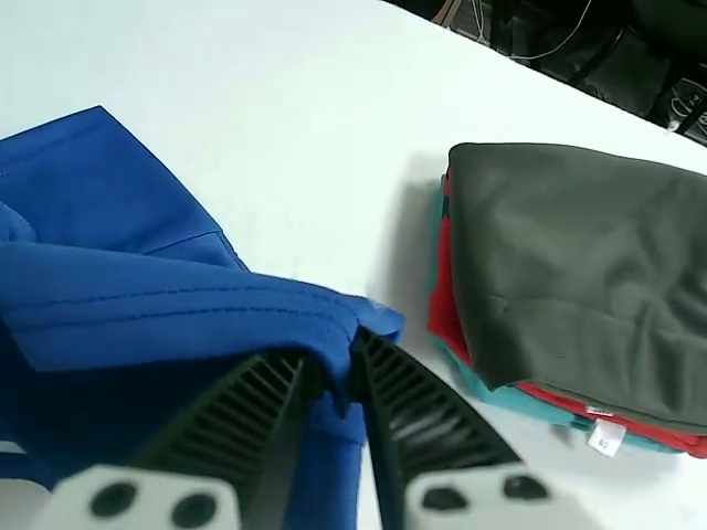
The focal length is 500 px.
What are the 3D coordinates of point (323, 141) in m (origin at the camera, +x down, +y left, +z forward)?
(-0.077, 0.025, 0.308)

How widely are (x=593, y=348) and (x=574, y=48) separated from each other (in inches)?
68.23

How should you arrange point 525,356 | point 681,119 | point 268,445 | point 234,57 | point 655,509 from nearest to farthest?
point 268,445 → point 525,356 → point 655,509 → point 234,57 → point 681,119

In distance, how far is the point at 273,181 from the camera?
0.932 feet

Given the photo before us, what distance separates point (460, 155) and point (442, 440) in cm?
21.7

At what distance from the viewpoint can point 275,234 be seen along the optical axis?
268 mm

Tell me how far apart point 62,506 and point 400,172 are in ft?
0.883

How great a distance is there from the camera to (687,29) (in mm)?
1276

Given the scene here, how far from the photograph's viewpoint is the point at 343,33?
36.3 cm

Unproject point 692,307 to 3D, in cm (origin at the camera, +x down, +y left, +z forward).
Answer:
(2.1, -16.7, 25.4)

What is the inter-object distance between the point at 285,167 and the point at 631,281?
0.641ft

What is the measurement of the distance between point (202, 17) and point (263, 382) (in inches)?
12.03

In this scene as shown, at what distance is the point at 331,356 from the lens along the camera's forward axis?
125 millimetres

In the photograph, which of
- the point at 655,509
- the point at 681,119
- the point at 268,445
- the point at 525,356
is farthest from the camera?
the point at 681,119

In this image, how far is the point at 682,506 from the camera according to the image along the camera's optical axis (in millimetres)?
257

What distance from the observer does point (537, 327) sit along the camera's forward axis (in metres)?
0.207

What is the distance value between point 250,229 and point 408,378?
0.177m

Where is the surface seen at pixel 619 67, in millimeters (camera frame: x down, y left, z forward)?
(-670, -865, 1696)

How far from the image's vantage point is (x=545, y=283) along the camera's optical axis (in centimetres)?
22.6

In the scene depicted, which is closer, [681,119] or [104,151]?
[104,151]

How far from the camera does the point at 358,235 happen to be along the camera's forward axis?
0.926 feet

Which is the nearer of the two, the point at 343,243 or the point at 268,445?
the point at 268,445

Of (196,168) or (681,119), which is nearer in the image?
(196,168)
